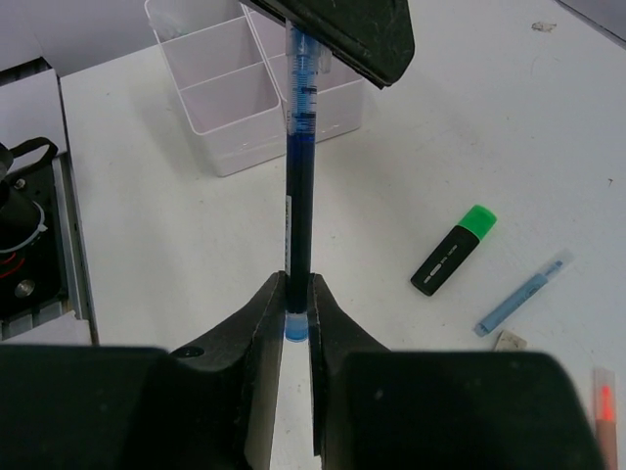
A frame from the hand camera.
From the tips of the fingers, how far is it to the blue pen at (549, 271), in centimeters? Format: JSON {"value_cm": 29.4}
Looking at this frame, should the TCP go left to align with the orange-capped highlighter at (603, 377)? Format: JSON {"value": false}
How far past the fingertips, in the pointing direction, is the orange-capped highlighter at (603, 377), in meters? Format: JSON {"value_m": 0.024}
